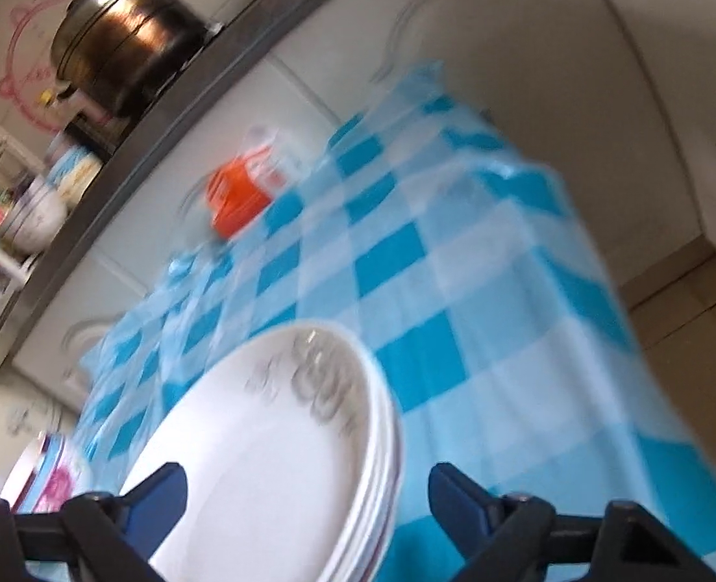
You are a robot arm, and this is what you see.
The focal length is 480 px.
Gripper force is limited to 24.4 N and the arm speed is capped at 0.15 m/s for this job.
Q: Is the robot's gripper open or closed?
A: Open
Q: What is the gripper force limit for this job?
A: 24.4 N
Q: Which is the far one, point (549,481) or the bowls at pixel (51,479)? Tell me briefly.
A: Farther: the bowls at pixel (51,479)
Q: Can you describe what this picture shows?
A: A tilted, slightly blurry view of a kitchen shows a gripper near a stack of white plates on a blue and white checked cloth, with a counter holding a pot and other dishes behind.
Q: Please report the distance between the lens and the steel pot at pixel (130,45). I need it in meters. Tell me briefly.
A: 0.623 m from the camera.
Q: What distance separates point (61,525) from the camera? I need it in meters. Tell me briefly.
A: 0.068 m.
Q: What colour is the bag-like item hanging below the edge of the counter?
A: Orange and white
